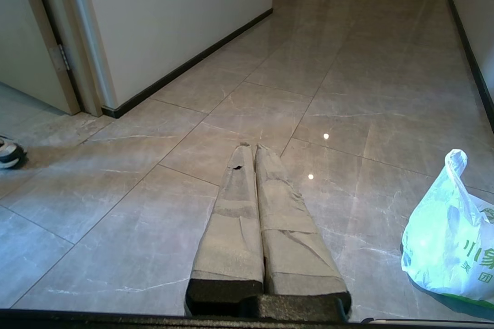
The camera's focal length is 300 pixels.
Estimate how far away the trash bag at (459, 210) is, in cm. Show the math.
Physical size ≈ 36.4 cm
Endpoints: (459, 149), (459, 299)
Size in pixels = 299 - 149 = 150 px
Depth = focal length * physical size / size in pixels = 300 * 36.4 / 150 = 72.8 cm
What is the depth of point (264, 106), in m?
1.504
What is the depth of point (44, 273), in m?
0.805
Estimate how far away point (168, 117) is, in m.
1.409
